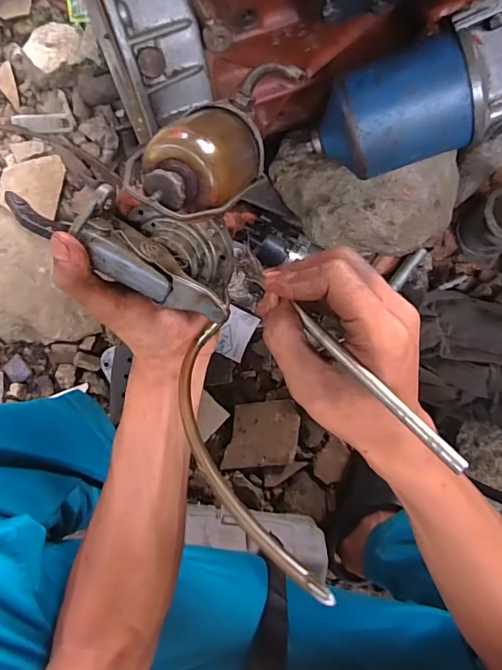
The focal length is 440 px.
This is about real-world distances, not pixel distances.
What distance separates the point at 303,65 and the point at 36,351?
0.58 m

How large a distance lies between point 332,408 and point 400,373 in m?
0.04

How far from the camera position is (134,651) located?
0.32 metres

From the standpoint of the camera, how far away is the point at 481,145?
623 mm

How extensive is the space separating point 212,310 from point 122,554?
0.640 ft

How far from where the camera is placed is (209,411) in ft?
2.35

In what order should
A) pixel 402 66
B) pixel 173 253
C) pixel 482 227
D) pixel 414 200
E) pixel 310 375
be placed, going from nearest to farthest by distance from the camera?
pixel 310 375 → pixel 173 253 → pixel 402 66 → pixel 414 200 → pixel 482 227

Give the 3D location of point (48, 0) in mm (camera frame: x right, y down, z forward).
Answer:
(-340, -560, 743)

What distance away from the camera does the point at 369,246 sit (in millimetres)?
557

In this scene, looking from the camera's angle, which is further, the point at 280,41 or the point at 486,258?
the point at 486,258

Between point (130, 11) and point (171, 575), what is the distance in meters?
0.45

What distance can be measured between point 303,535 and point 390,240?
0.41 m

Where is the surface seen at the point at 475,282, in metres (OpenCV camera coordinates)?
(0.359, -0.084, 0.710)

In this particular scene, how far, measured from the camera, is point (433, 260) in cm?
73.8

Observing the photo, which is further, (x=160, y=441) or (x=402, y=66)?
(x=402, y=66)

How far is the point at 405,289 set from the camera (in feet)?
2.29

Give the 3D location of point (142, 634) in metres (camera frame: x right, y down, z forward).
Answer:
(-0.080, 0.221, 0.327)

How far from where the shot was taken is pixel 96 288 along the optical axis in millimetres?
272

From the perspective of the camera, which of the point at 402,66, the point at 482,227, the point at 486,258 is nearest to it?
the point at 402,66

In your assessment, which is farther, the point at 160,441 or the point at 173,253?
the point at 160,441

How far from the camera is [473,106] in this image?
407mm

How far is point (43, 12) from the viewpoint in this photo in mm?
747

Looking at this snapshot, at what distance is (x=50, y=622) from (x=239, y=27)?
1.691 ft
